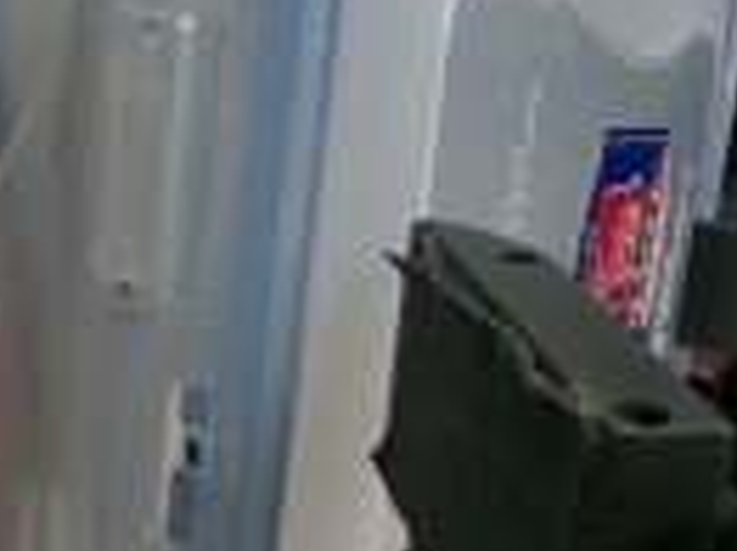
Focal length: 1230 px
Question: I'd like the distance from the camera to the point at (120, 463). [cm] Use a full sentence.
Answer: The distance from the camera to the point at (120, 463) comes out to 10 cm.

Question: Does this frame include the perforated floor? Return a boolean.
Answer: false

